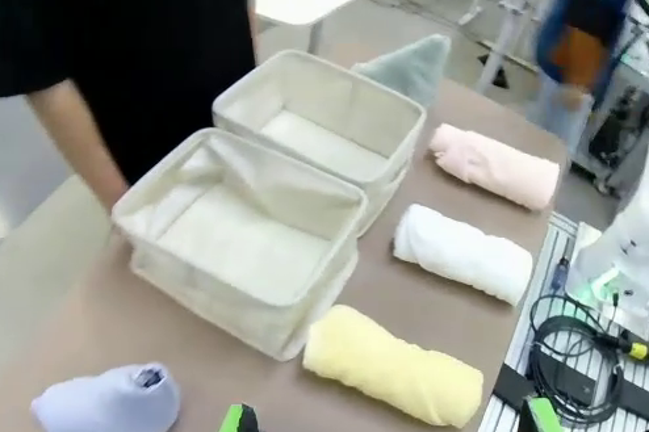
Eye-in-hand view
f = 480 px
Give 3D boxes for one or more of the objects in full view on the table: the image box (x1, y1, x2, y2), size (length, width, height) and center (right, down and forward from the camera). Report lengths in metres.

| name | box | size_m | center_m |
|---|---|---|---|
| yellow rolled towel | [303, 305, 483, 428] | [0.223, 0.086, 0.074] | [0.083, 0.199, 0.568] |
| white rolled towel | [394, 205, 533, 306] | [0.210, 0.075, 0.079] | [0.204, 0.068, 0.694] |

